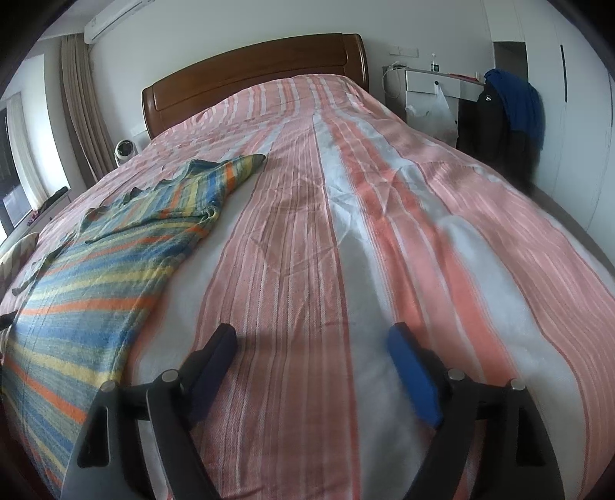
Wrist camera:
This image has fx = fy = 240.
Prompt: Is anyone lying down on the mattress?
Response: No, nobody is there.

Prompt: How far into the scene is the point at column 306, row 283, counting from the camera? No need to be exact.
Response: The camera is 129 mm from the point at column 306, row 283.

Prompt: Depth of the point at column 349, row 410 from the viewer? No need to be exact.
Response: I'd say 77 mm.

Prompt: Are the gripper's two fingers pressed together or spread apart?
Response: Spread apart

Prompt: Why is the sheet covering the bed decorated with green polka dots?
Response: The sheet actually has pink, red and white stripes, not green polka dots.

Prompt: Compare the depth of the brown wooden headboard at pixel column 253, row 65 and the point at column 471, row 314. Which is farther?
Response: That's the brown wooden headboard at pixel column 253, row 65.

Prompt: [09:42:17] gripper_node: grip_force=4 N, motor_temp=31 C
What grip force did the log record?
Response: 4 N

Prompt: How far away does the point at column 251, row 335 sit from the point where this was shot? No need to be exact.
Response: Close to 109 mm.

